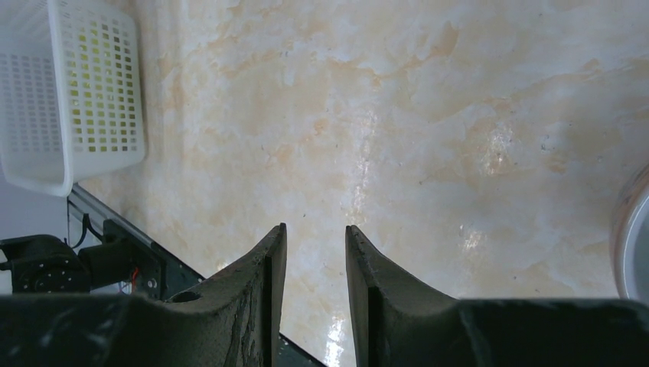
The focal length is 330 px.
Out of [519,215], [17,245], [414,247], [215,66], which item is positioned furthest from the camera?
[17,245]

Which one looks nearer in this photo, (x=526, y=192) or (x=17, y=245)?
(x=526, y=192)

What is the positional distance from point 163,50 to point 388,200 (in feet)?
1.147

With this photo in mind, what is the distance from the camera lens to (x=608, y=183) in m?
0.167

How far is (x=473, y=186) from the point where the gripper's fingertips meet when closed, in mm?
115

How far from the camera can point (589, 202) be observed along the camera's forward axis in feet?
0.566

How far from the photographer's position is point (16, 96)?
0.520 m

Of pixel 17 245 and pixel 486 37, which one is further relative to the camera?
pixel 17 245

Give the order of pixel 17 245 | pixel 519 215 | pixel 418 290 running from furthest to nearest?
1. pixel 17 245
2. pixel 519 215
3. pixel 418 290

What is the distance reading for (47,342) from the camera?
3.1 cm

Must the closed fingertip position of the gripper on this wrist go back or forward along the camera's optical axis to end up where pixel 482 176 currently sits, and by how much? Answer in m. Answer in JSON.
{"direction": "forward", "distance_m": 0.054}

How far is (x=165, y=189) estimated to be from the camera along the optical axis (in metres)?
0.443

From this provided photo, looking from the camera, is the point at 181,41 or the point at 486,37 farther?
the point at 181,41

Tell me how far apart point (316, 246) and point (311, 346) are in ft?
0.323

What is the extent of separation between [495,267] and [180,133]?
1.203ft

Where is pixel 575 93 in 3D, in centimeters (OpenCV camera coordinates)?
(13.1, -4.8, 17.1)

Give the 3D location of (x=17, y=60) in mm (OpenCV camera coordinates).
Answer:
(-499, -203, 532)

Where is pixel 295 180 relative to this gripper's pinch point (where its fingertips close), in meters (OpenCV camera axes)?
(-0.023, -0.025, 0.149)

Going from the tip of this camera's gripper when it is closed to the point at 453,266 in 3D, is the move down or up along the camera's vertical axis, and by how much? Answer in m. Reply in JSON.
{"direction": "down", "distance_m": 0.033}

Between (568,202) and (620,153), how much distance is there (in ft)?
0.108

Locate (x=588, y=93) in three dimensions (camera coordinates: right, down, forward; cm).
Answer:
(13.6, -4.7, 16.8)

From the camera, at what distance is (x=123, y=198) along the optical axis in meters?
0.530

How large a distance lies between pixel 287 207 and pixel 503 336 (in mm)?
280

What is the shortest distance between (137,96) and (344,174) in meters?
0.332

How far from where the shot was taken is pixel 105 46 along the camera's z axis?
389mm

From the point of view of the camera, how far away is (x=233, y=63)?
1.089 feet

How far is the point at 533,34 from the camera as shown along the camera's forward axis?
0.180 metres
